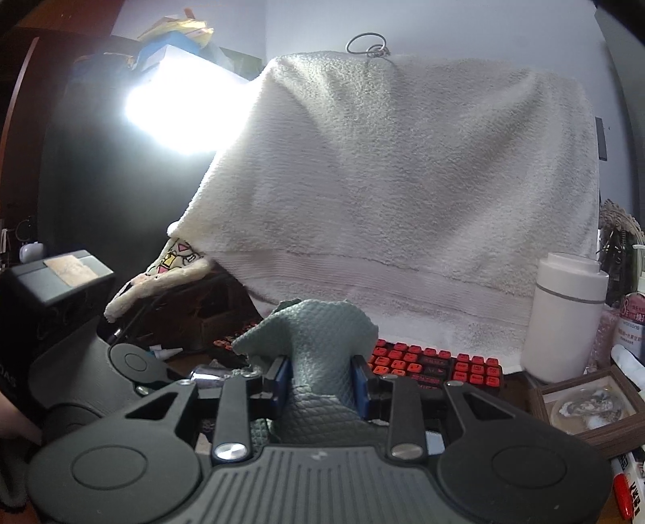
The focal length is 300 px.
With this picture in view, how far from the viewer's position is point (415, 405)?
0.251 ft

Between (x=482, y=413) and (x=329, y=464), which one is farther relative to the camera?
(x=482, y=413)

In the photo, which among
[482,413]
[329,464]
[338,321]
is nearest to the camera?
[329,464]

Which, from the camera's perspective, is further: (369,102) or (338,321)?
(369,102)

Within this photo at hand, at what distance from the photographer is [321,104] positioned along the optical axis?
0.348 metres

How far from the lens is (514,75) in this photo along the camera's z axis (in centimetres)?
25.7

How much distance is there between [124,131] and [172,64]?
6.19 inches

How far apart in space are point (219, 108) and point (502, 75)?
0.501 metres

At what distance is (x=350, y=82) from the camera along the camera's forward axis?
0.322 metres

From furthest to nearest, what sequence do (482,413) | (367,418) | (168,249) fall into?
(168,249) → (367,418) → (482,413)

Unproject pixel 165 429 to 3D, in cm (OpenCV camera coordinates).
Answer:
(-3.7, 3.3, 6.0)

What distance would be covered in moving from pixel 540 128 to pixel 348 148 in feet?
0.870

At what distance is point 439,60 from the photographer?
28.1cm

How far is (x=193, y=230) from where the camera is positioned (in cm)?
37.7

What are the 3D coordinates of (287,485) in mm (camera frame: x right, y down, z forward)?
(-6, 36, 48)

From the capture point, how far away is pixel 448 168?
0.316m

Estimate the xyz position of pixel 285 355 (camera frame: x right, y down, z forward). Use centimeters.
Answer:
(-1.5, 2.7, 13.1)

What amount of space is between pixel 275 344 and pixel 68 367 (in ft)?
0.386

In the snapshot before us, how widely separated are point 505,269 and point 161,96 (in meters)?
0.596

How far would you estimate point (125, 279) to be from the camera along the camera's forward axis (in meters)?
0.404

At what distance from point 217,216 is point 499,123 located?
15.23 inches

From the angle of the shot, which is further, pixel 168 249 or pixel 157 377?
pixel 168 249

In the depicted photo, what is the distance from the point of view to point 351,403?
0.357 ft
